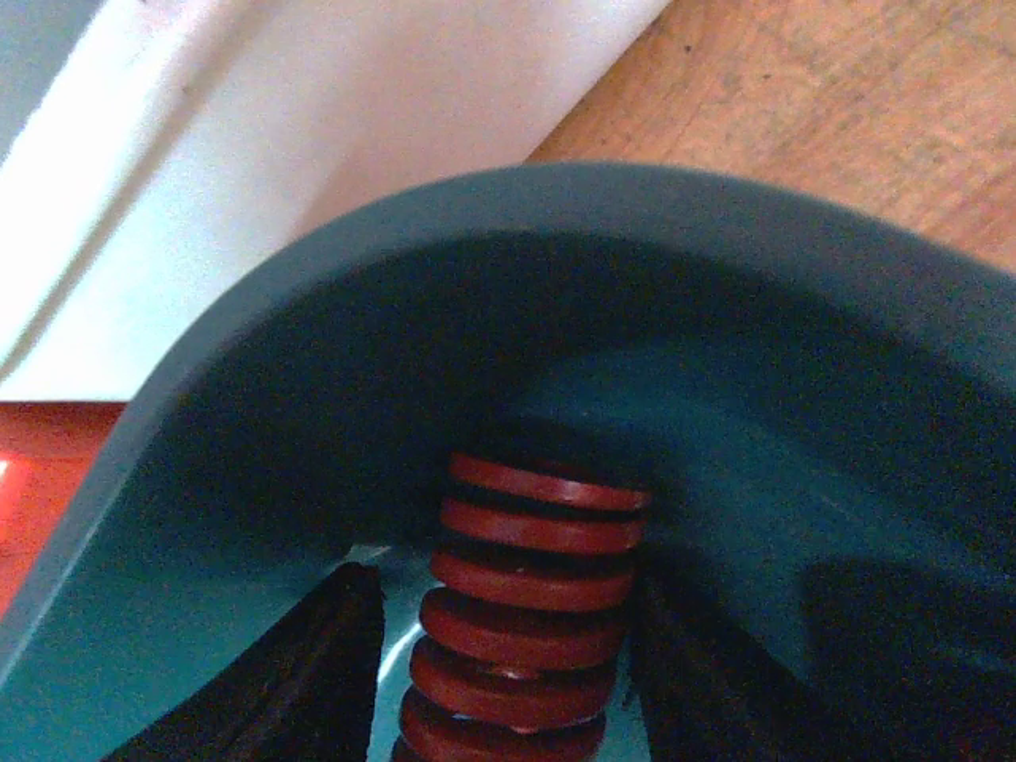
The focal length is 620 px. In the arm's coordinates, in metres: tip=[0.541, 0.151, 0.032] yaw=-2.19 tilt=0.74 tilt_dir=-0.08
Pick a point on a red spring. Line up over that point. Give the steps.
Red spring: pixel (524, 623)
Where the gripper would land: (508, 590)
Gap right in the picture ≈ 0.008 m
Gap up in the picture ≈ -0.001 m
Picture right, in the arm's axes = (cos(yaw), sin(yaw)) = (cos(-2.19), sin(-2.19)) = (-0.580, -0.814)
Picture up, in the arm's axes = (-sin(yaw), cos(yaw)) = (0.814, -0.580)
Move = gap right × picture right + gap up × picture up = 0.008 × (-0.580, -0.814) + (-0.001) × (0.814, -0.580) = (-0.005, -0.006) m
Goal = tip + move = (0.541, 0.151) + (-0.005, -0.006) = (0.536, 0.145) m
Distance to move = √((-0.005)² + (-0.006)²) = 0.008 m
Lined up before moving (within 0.02 m)? 0.008 < 0.02, so yes
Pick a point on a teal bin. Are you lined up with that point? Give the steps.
Teal bin: pixel (248, 469)
Where the gripper would land: (508, 590)
Gap right in the picture ≈ -0.014 m
Gap up in the picture ≈ 0.018 m
Picture right, in the arm's axes = (cos(yaw), sin(yaw)) = (cos(-2.19), sin(-2.19)) = (-0.580, -0.814)
Picture up, in the arm's axes = (-sin(yaw), cos(yaw)) = (0.814, -0.580)
Move = gap right × picture right + gap up × picture up = -0.014 × (-0.580, -0.814) + 0.018 × (0.814, -0.580) = (0.023, 0.001) m
Goal = tip + move = (0.541, 0.151) + (0.023, 0.001) = (0.564, 0.152) m
Distance to move = √(0.023² + 0.001²) = 0.023 m
Lined up (within 0.02 m)? 0.023 ≥ 0.02, so no
